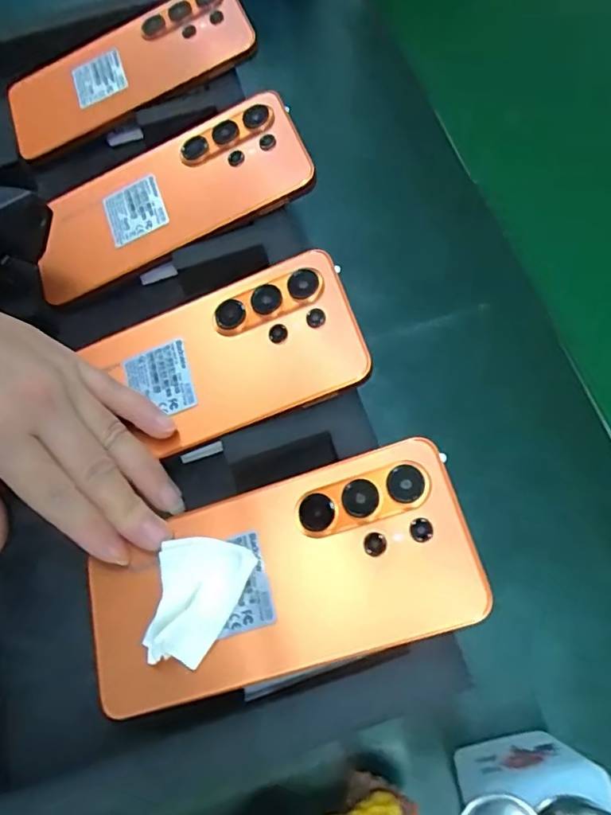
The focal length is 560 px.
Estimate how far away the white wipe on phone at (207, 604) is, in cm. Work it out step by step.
Opposite edges: (213, 538), (188, 669)
Physical span parallel to the image plane ≈ 5.7 cm
Span in the image = √((213 - 188)² + (669 - 538)²) = 133 px
Distance from the camera = focal length · physical span / span in the image = 560 · 5.7 / 133 = 24.0 cm
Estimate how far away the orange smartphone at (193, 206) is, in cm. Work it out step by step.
Opposite edges: (39, 262), (300, 136)
Physical span parallel to the image plane ≈ 17.0 cm
Span in the image = √((300 - 39)² + (262 - 136)²) = 290 px
Distance from the camera = focal length · physical span / span in the image = 560 · 17.0 / 290 = 32.8 cm
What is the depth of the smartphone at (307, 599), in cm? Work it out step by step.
Opposite edges: (94, 644), (468, 527)
Physical span parallel to the image plane ≈ 16.8 cm
Span in the image = √((468 - 94)² + (644 - 527)²) = 392 px
Distance from the camera = focal length · physical span / span in the image = 560 · 16.8 / 392 = 24.0 cm
